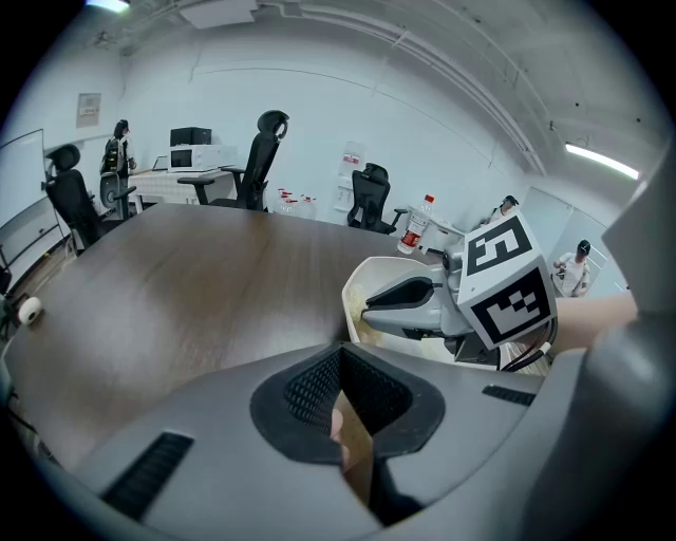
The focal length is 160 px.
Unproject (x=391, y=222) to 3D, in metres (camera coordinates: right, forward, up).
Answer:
(0.823, 2.489, 0.713)

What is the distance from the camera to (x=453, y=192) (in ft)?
7.758

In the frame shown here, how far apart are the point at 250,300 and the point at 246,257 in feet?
0.441

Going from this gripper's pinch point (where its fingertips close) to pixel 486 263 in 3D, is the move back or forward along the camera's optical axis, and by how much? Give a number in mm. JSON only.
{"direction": "back", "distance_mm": 19}

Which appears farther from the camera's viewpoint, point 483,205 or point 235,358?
point 483,205

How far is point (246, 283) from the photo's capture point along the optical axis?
282mm

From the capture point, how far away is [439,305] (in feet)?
0.442

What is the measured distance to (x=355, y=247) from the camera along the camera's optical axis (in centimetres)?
51.6

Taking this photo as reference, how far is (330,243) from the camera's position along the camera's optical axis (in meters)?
0.495

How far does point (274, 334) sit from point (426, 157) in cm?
292.7

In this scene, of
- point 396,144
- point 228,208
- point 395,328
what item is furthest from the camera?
point 396,144

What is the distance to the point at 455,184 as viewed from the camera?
229.1cm

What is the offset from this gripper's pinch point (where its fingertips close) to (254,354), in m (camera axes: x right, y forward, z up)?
(-0.127, 0.078, -0.068)

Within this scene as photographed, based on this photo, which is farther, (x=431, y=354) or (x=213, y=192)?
(x=213, y=192)

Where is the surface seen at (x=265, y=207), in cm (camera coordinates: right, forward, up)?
(-59.1, 115.2, 46.2)

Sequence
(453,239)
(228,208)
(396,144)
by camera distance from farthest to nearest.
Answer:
(453,239), (396,144), (228,208)

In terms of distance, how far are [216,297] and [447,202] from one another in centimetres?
328.1

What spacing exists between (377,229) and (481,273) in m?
1.802

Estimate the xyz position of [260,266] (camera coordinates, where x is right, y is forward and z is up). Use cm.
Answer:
(-17.7, 33.1, -0.1)

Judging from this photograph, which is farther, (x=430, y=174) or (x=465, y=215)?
(x=465, y=215)

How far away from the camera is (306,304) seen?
0.283 metres

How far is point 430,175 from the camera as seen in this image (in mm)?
2185

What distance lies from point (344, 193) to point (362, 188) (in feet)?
1.695

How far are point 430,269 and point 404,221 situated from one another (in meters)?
2.765

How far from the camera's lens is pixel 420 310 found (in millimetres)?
147

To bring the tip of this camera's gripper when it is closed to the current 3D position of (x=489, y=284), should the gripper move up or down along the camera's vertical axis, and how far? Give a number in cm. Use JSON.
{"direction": "up", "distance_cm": 4.2}

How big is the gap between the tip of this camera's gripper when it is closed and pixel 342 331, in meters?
0.157
